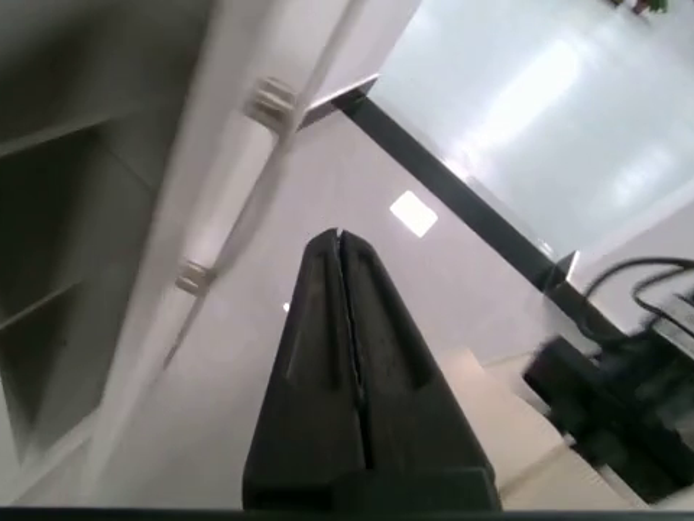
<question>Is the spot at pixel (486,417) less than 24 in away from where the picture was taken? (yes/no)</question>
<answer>yes</answer>
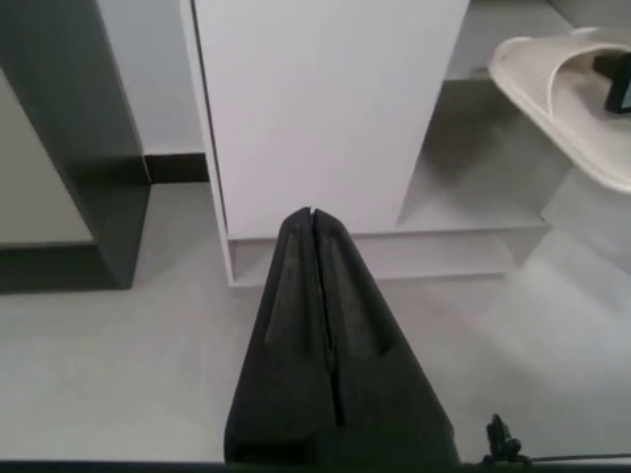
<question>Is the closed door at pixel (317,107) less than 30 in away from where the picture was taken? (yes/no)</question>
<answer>yes</answer>
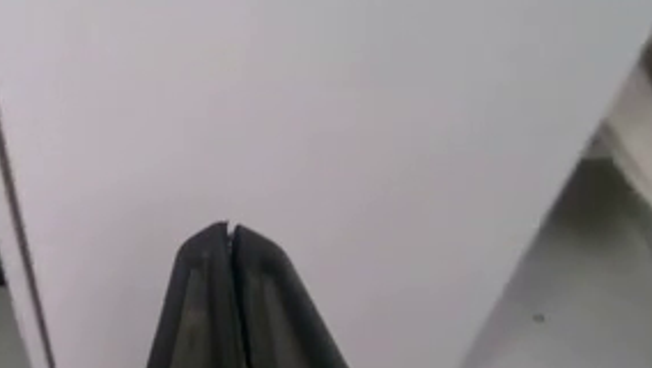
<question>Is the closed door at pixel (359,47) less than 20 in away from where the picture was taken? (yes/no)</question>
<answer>yes</answer>
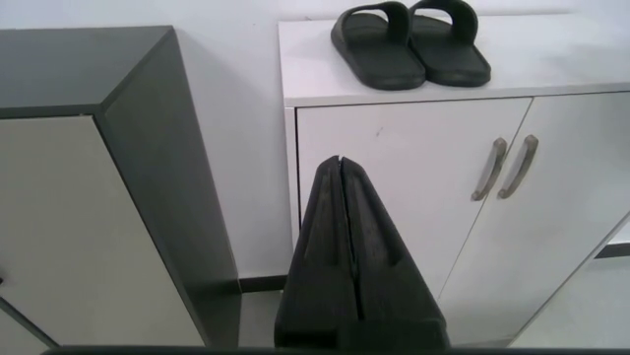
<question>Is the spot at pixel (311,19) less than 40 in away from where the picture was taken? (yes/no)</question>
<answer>yes</answer>
